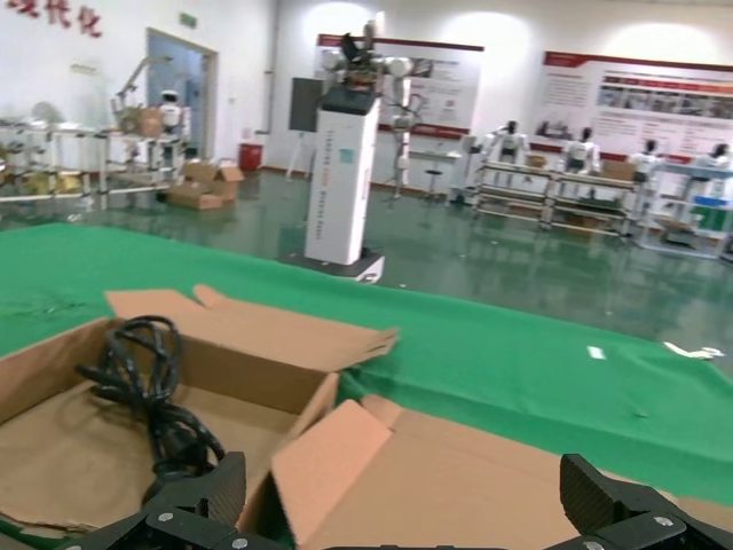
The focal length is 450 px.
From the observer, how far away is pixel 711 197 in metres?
5.377

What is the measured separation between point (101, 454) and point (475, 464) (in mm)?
293

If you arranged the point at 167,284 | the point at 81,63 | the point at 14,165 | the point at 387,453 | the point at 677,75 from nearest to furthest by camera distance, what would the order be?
the point at 387,453, the point at 167,284, the point at 14,165, the point at 81,63, the point at 677,75

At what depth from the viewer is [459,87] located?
6292 mm

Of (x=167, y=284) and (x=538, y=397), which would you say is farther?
(x=167, y=284)

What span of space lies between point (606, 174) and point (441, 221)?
2385mm

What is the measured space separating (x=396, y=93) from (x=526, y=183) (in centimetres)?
407.4

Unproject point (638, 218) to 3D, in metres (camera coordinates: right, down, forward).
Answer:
(3.505, -0.772, 5.789)

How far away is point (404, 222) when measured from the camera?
205.33 inches

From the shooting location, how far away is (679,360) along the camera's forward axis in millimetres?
628

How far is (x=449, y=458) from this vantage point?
370 millimetres

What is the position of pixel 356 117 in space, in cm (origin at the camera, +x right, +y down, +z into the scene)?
(-6.5, -85.4, 239.0)

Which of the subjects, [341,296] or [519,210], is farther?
[519,210]

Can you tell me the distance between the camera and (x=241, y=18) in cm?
630.9

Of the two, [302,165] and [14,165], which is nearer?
[14,165]

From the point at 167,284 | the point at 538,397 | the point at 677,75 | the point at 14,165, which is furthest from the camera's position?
the point at 677,75

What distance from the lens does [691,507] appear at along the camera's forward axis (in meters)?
0.352

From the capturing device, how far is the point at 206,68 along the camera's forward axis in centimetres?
607.0

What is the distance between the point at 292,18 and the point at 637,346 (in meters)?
7.312

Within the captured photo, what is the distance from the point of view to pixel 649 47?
568.9 cm

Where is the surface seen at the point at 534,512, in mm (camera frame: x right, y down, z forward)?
(118, 168, 317)

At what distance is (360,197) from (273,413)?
2212 mm

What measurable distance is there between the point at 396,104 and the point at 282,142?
191.55 inches
